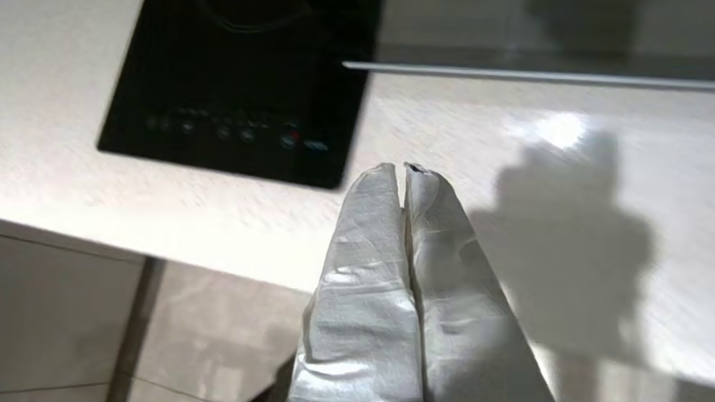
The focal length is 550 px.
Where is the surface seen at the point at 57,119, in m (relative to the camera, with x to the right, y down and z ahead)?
(-0.374, -0.101, 0.671)

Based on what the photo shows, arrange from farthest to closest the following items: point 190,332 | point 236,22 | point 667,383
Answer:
point 190,332
point 236,22
point 667,383

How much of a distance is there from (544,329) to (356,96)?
27.4cm

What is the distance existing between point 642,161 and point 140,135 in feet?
1.68

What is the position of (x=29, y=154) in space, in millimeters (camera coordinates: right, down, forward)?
(-411, -59, 672)

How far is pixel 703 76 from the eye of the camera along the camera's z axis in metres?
0.41

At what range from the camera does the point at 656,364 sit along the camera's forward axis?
40.6 cm

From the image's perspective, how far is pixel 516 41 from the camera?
42.3cm

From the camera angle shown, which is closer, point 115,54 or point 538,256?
point 538,256

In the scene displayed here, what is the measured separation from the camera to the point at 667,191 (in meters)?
0.43

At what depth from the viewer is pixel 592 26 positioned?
38.3 centimetres

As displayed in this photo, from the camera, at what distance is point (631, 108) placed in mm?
456

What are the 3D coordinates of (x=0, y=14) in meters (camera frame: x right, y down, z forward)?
(-0.504, -0.263, 0.758)

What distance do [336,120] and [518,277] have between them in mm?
226

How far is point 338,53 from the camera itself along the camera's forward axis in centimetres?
55.4

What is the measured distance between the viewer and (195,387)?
4.687 ft

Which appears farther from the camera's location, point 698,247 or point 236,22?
point 236,22

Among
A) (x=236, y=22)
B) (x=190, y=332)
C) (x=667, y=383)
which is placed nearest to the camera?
(x=667, y=383)

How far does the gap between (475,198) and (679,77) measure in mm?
180

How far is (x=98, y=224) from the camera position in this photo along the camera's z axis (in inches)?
24.05

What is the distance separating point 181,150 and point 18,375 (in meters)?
0.91

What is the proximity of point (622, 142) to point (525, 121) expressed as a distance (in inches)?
3.14

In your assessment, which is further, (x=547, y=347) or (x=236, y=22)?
(x=236, y=22)
